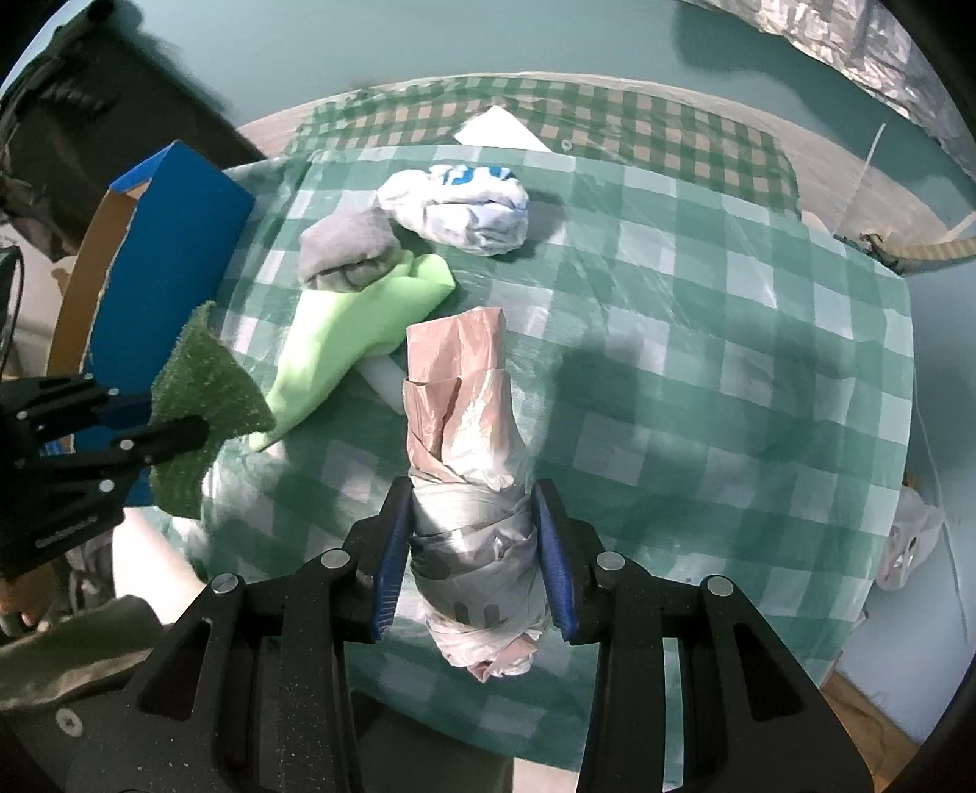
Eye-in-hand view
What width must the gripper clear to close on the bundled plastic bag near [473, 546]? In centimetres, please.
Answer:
About 3.2 centimetres, judging by the image.
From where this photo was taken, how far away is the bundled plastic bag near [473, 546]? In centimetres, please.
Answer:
9.1 centimetres.
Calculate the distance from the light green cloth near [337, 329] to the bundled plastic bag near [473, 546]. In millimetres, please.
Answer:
Roughly 177 millimetres.
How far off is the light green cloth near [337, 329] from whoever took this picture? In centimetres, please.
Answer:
Maybe 22.4 centimetres.
